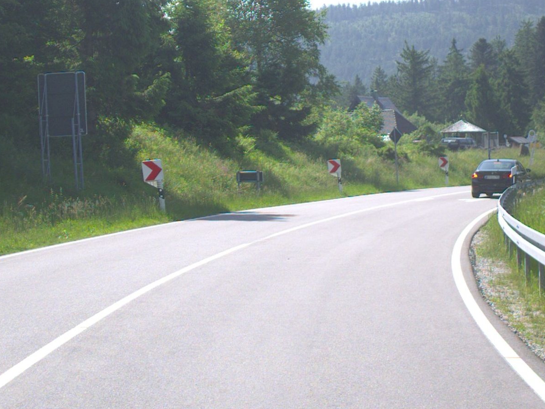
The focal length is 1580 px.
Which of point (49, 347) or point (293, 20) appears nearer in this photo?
point (49, 347)

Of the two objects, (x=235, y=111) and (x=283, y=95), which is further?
(x=283, y=95)

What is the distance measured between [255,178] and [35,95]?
39.0 feet

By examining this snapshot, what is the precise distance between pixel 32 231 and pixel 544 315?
13.9 metres

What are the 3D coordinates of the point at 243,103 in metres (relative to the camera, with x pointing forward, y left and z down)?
(63.06, 1.13, -4.01)

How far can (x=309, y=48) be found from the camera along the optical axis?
7820 cm

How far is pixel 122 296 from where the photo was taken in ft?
56.2

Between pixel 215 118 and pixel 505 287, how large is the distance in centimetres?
4203

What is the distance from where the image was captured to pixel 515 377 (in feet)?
37.6

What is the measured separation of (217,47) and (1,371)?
171 ft

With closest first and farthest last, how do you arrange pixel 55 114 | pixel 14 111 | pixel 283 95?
pixel 55 114 < pixel 14 111 < pixel 283 95

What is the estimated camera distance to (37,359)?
38.8 feet

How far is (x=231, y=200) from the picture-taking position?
45719mm

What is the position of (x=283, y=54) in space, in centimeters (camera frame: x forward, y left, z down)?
(7836, -54, -738)

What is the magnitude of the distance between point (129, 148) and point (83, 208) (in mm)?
8659

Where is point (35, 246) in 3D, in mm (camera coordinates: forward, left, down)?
(27548, 4157, 731)

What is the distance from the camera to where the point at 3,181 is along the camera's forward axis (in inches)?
1477

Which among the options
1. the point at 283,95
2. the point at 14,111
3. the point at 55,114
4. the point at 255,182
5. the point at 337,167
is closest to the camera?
the point at 55,114

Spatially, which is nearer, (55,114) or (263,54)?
(55,114)

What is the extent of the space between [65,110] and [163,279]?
21.6m

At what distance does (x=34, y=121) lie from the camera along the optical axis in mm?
44130

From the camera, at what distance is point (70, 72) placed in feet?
152

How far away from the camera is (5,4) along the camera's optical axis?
41.3 meters
